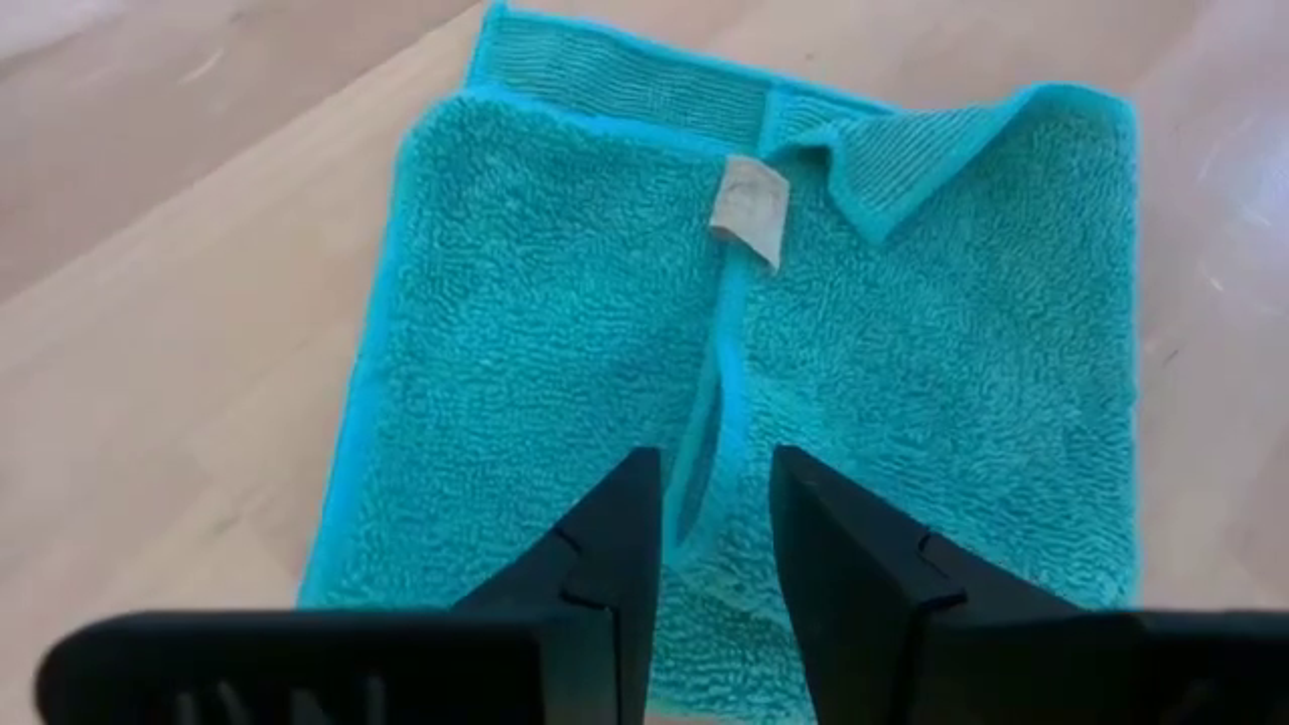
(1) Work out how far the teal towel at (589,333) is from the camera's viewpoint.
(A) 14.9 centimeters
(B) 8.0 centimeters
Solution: A
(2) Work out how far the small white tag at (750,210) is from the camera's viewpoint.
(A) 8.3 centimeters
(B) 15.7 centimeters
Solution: B
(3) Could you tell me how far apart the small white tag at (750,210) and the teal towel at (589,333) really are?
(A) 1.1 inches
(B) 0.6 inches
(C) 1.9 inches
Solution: C
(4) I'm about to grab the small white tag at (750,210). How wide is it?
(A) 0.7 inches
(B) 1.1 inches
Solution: A
